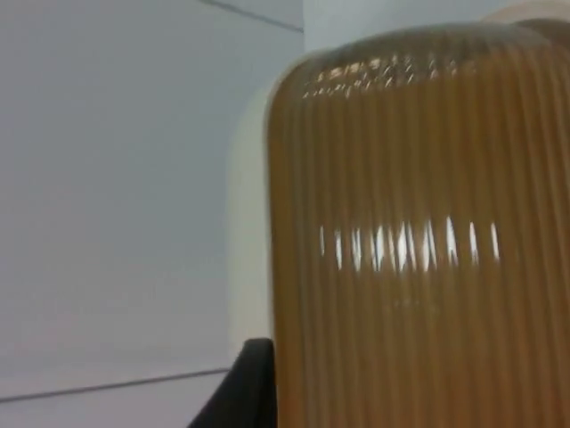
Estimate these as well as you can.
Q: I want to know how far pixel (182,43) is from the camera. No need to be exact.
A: Approximately 581 millimetres
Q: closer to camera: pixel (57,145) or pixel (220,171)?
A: Pixel (57,145)
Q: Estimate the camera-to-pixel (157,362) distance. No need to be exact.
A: Approximately 524 millimetres
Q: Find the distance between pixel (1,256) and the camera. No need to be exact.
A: Approximately 452 millimetres
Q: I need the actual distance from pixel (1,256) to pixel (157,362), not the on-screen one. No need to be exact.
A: Approximately 169 millimetres
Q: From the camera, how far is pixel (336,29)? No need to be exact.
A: Approximately 650 millimetres
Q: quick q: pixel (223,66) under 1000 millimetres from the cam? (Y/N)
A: Y
